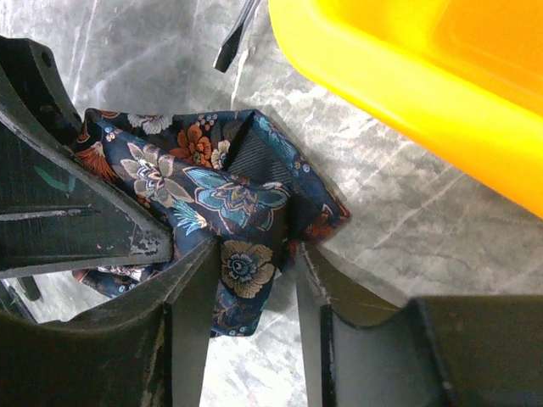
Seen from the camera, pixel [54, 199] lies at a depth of 15.1 centimeters.
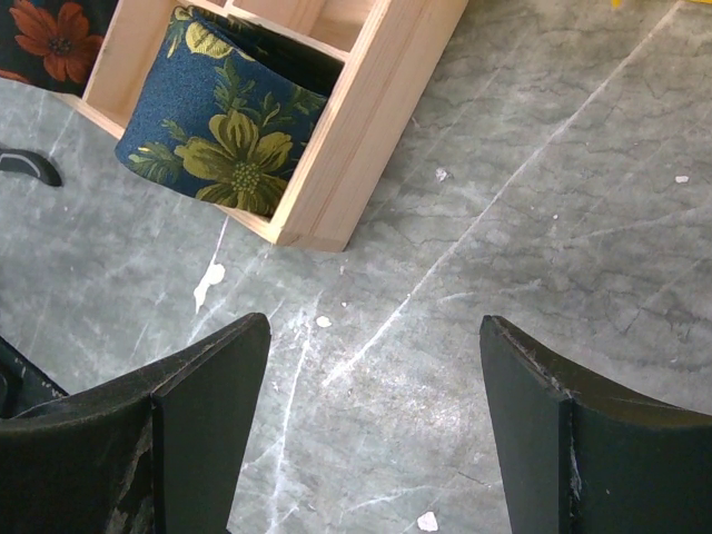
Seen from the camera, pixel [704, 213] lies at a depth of 17.1 centimeters.
